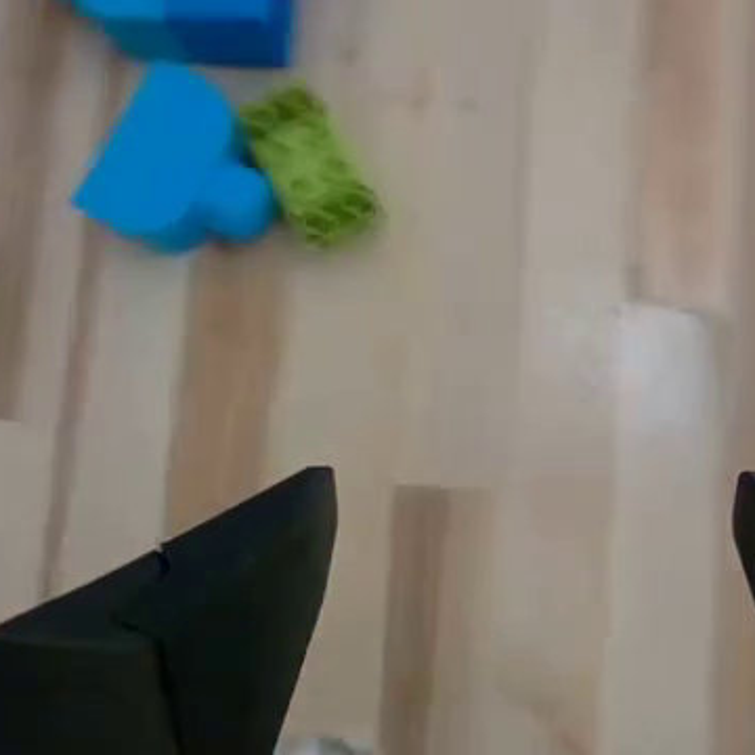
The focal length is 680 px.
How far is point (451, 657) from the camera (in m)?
0.268
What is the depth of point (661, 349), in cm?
28.3
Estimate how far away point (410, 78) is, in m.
0.286
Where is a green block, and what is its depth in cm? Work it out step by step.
Location: (328, 200)
Edges: (271, 95), (347, 238)
Size in the image = sqrt((347 - 271)^2 + (238 - 95)^2) = 162 px
Real size: about 6.3 cm
Depth = focal length * real size / size in the image = 680 * 6.3 / 162 = 26.4 cm
